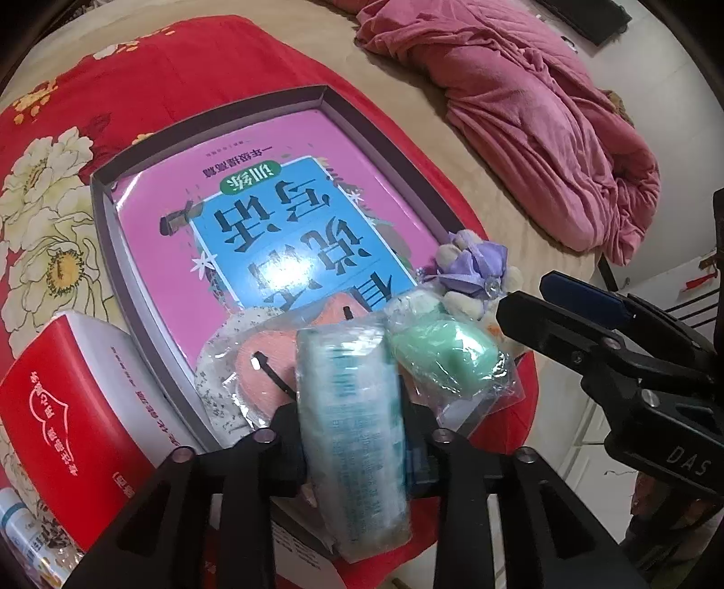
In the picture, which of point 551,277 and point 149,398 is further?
point 551,277

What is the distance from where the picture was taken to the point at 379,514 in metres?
0.065

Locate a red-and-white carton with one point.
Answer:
(59, 407)

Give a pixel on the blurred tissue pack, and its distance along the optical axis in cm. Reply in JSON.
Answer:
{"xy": [353, 435], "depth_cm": 6.6}

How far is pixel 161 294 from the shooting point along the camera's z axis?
14.6 cm

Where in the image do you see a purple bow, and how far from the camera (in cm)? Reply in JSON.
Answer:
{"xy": [470, 267], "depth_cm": 17.7}

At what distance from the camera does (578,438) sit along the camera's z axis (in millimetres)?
974

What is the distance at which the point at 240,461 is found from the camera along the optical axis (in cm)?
6.4

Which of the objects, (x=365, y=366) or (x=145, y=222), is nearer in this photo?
(x=365, y=366)

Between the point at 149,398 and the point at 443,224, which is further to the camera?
the point at 443,224

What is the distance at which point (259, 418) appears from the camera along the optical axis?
0.117 m

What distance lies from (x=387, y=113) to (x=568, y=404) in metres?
1.455

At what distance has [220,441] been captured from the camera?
0.125 m

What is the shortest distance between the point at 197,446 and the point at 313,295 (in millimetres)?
116

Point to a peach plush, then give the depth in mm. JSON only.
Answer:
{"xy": [272, 361], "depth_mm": 126}

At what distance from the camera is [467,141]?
12.56 inches

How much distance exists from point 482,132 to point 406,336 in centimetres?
31.1

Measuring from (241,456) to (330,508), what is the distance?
3.0 cm

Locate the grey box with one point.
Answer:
(102, 217)

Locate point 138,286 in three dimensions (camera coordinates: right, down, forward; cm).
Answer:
(-14.1, -1.5, 13.9)

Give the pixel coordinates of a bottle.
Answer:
(17,534)

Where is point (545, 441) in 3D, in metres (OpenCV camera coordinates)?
(0.831, 0.583, 0.930)

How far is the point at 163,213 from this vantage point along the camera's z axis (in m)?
0.155
